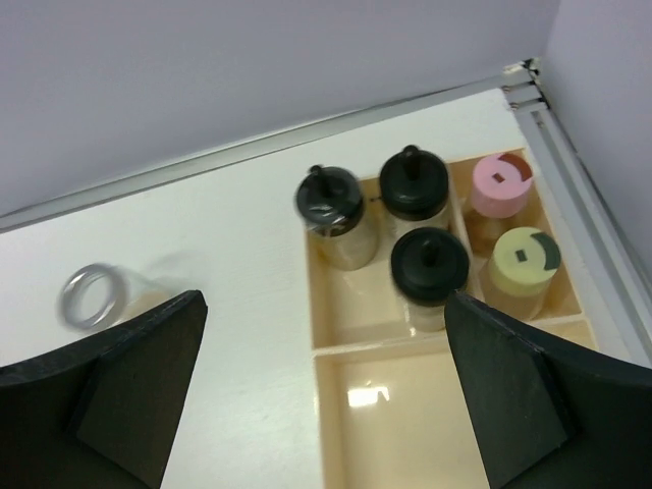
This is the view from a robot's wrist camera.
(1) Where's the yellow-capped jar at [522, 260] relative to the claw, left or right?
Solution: Right
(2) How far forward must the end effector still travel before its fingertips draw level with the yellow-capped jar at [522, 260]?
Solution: 0.106 metres
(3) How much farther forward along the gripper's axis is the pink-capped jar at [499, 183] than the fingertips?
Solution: 0.171 metres
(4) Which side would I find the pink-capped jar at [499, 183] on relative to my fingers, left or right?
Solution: Right
